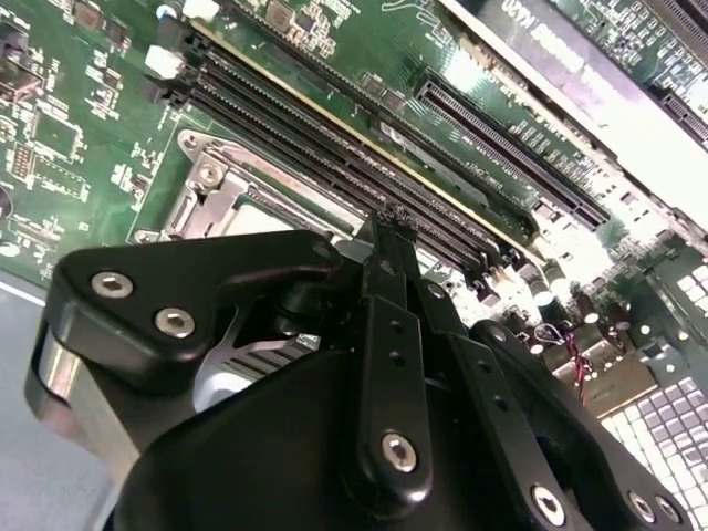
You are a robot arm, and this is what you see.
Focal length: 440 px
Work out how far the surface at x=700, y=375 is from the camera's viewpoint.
171mm
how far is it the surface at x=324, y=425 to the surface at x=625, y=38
149mm
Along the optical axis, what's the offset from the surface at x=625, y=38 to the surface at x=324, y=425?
-66mm
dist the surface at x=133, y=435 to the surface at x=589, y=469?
83mm
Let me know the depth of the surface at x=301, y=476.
61mm
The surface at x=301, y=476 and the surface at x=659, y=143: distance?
91mm
